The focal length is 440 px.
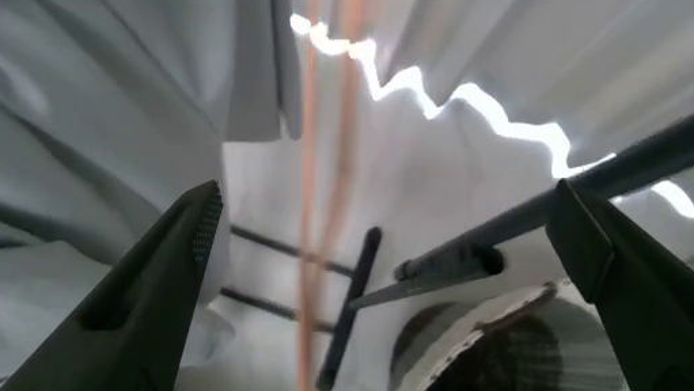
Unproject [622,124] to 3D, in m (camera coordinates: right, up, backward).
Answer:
(0.699, 0.180, -1.093)

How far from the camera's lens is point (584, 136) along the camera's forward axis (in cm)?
119.9

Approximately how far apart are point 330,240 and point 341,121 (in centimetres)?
33.6

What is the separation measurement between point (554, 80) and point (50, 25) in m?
1.112

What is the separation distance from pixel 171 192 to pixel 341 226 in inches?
32.21

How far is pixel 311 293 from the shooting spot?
1.065 m

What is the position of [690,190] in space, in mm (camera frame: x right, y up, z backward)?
(987, 13, -1228)

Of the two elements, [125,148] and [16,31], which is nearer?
[16,31]

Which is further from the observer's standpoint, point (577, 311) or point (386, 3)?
point (386, 3)

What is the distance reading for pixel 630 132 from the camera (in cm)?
110.1

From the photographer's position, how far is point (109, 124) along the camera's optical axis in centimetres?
24.1

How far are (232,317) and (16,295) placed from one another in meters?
0.876

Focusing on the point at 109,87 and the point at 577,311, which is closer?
the point at 109,87

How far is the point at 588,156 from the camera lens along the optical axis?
1.234 metres

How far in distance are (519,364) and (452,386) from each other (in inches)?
6.89

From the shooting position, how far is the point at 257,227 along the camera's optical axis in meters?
1.094

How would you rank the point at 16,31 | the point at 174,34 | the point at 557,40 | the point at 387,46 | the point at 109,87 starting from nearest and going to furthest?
the point at 16,31, the point at 109,87, the point at 174,34, the point at 557,40, the point at 387,46

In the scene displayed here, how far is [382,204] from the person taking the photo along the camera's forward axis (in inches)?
45.66

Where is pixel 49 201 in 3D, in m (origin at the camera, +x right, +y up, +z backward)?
(-0.145, -0.003, -0.214)

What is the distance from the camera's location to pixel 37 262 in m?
0.206

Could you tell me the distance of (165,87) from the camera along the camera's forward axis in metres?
0.278

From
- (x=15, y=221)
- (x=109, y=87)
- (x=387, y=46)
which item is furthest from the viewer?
(x=387, y=46)

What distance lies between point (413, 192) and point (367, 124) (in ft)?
0.750
